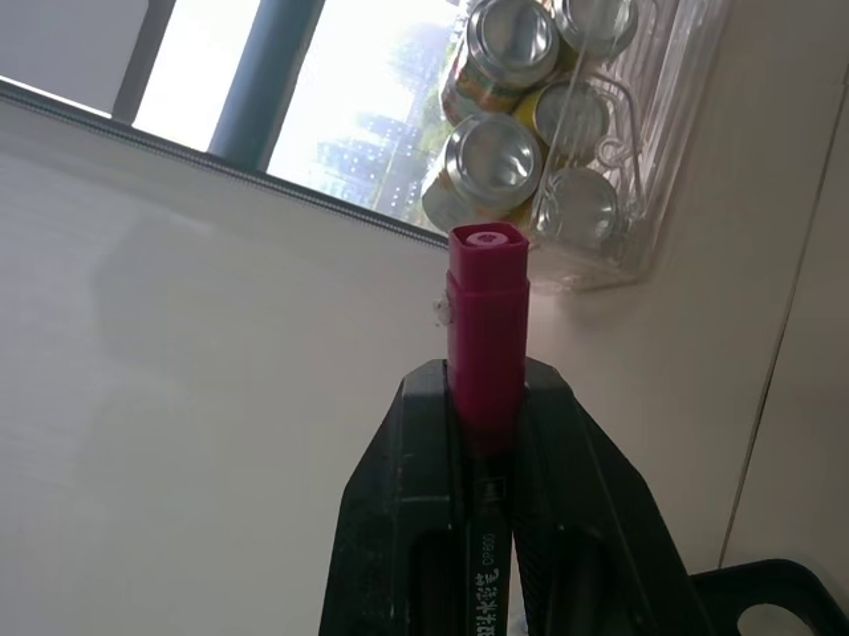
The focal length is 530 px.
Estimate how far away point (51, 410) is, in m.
0.581
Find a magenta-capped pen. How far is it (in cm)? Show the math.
Location: (487, 319)
Edge pixels: (447, 337), (527, 337)
Apparent size = 527 − 447 = 80 px
Real size ≈ 1.1 cm
Depth = focal length × real size / apparent size = 530 × 1.1 / 80 = 7.3 cm
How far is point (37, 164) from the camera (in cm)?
56.8
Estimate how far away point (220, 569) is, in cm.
59.8
